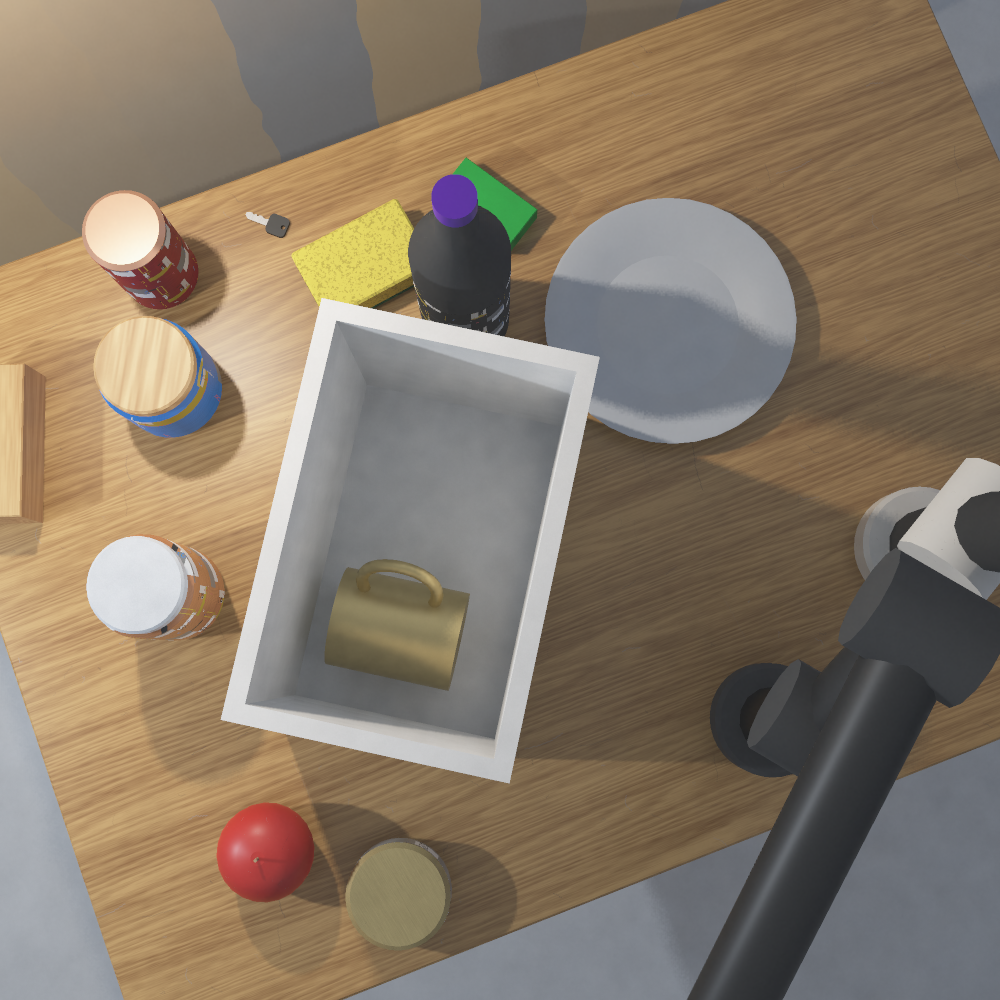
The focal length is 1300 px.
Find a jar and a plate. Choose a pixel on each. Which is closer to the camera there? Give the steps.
Jar: at (154, 588), depth ≈ 97.2 cm
Plate: at (674, 318), depth ≈ 113.3 cm
Comparison: 97.2 < 113.3
Closer: jar
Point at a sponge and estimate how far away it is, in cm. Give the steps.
Position in the image: (360, 259)
Edge pixels: (344, 226), (384, 302)
Size in pixels = √((384 − 344)² + (302 − 226)²) = 86 px
True size ≈ 7.3 cm
Depth = focal length × true size ÷ size in pixels = 1300 × 7.3 ÷ 86 = 110.3 cm
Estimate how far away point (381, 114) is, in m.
1.369
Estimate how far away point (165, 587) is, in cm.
97.2
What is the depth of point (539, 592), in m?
0.888
